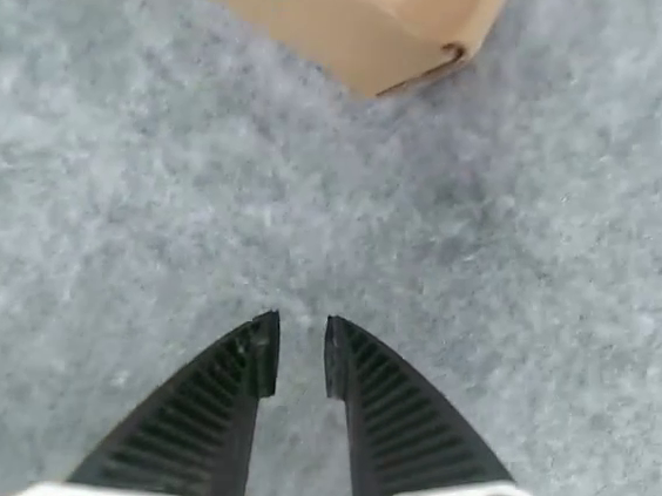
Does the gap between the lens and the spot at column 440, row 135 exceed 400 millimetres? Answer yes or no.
No
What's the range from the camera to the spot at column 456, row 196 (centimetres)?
Approximately 17.3 centimetres.
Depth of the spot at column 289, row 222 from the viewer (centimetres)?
I'd estimate 15.7 centimetres.
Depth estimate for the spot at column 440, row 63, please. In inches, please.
Depth: 4.8 inches.
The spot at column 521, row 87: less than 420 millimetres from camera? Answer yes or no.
Yes
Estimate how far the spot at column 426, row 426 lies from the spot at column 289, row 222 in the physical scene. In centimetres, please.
Around 8.0 centimetres, point to point.
